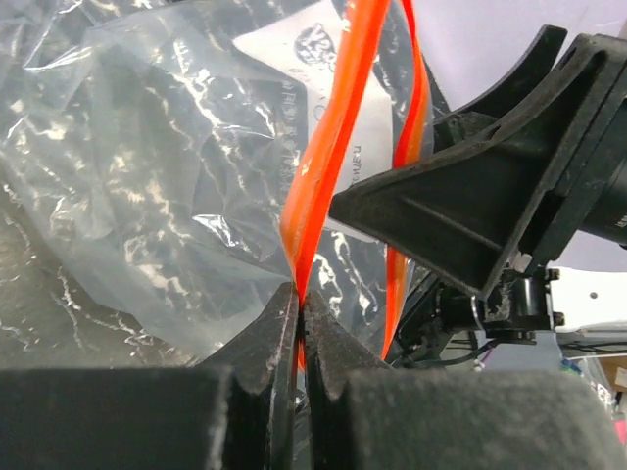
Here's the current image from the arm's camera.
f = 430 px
Pick the farther one: the point at (32, 117) or the point at (514, 294).
=> The point at (514, 294) is more distant.
Tell me the distance from the viewpoint to the point at (393, 363). In cm, please.
=> Approximately 49.3 centimeters.
Can you estimate how far the point at (195, 37) is from the point at (504, 43)? In cm, please.
=> approx 44.7 centimeters
